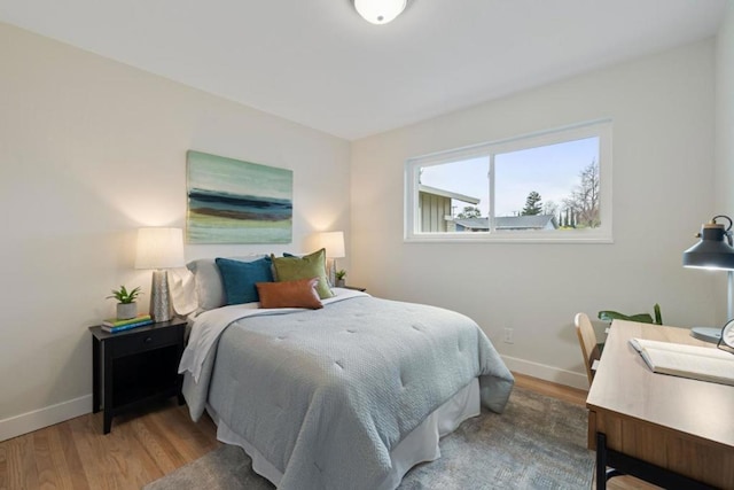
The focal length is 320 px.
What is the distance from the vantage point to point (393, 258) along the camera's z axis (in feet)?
12.0

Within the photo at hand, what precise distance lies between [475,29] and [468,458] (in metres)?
2.45

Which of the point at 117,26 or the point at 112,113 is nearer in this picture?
the point at 117,26

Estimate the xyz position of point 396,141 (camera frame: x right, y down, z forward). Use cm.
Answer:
(33, -117, 362)

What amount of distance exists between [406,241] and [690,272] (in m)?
2.23

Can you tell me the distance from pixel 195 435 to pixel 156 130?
2202 millimetres

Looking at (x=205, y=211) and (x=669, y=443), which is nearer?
(x=669, y=443)

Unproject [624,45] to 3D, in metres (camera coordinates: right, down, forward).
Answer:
(1.69, -1.31, 2.10)

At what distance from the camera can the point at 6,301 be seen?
75.1 inches

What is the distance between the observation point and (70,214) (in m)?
2.12

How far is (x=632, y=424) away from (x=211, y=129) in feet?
10.5

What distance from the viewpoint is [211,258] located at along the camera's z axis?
110 inches

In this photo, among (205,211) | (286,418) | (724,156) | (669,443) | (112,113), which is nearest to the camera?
(669,443)

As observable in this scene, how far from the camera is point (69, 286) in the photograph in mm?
2125

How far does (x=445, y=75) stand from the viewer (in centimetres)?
246

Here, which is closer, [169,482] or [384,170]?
[169,482]

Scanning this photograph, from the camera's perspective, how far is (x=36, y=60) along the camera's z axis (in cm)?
200

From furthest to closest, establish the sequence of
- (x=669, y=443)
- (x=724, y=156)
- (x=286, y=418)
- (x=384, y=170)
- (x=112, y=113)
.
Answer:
1. (x=384, y=170)
2. (x=112, y=113)
3. (x=724, y=156)
4. (x=286, y=418)
5. (x=669, y=443)

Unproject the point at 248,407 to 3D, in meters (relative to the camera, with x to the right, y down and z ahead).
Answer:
(-0.58, 0.80, 1.57)

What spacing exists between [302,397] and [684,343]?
5.53 ft

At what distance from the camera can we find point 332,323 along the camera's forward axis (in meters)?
1.95

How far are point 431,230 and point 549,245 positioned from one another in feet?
3.96

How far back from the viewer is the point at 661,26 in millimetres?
1926
